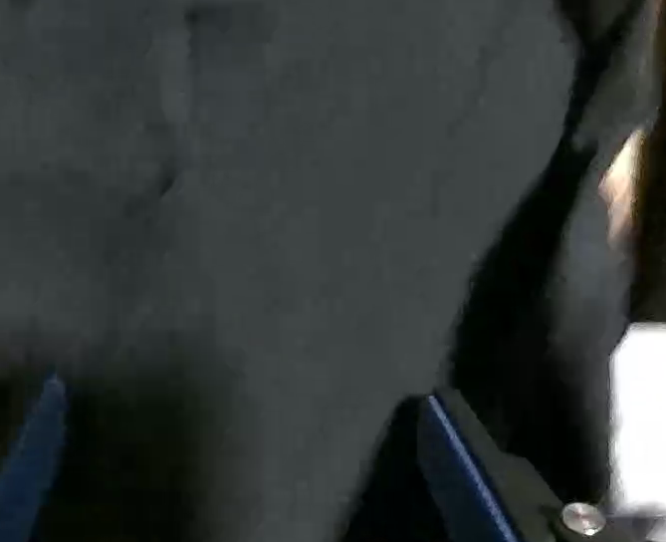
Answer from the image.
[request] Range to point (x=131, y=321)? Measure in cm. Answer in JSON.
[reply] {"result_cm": 11.0}
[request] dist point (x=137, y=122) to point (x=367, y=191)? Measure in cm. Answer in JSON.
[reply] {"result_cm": 5.0}
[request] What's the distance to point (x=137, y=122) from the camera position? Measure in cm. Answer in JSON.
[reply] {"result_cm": 11.9}
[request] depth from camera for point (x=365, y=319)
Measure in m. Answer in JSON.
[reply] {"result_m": 0.117}
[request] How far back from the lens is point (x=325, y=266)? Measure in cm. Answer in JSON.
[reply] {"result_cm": 11.8}
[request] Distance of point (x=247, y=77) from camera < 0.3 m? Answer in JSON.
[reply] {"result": true}
